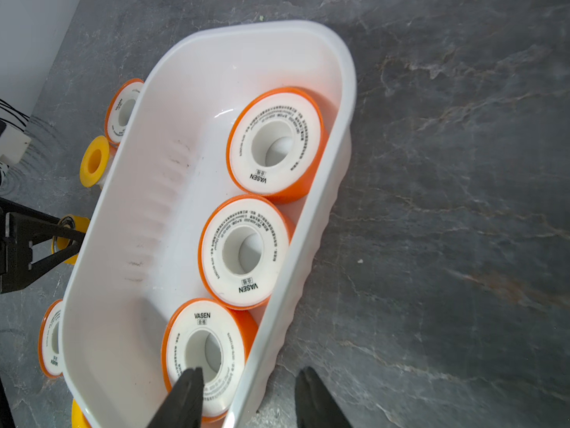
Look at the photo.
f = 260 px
How far is the spool located at (277,139) from my fingertips in cm? Round it.
14
